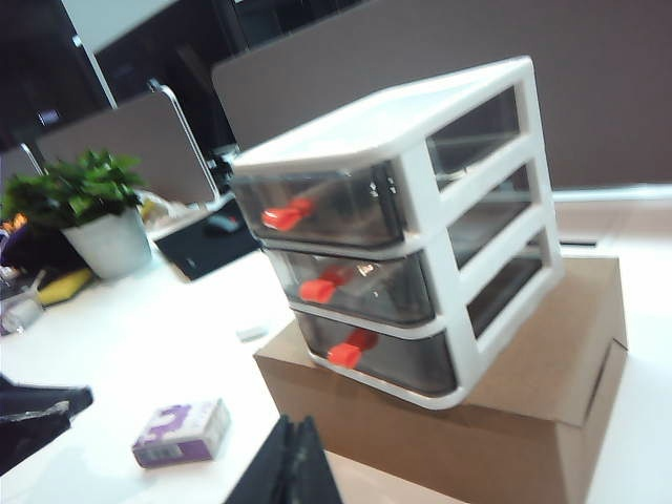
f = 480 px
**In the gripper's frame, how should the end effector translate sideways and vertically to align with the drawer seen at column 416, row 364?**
Right: 49 mm; down: 121 mm.

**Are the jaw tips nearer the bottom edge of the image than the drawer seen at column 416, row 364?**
Yes.

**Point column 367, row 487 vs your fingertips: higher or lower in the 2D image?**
Lower.

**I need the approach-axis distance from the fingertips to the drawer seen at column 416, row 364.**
Roughly 142 mm.

